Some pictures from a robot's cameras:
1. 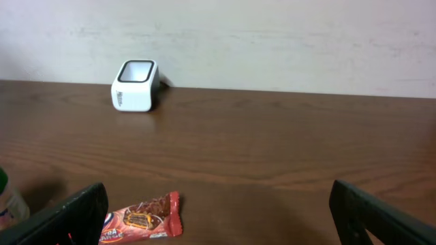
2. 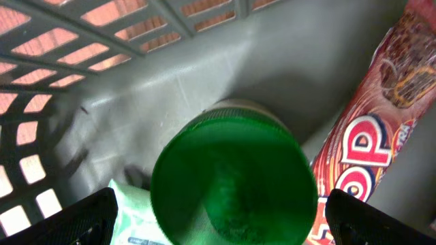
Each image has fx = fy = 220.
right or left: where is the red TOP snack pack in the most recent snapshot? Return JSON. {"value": "right"}
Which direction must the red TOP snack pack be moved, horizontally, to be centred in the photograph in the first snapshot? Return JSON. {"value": "right"}
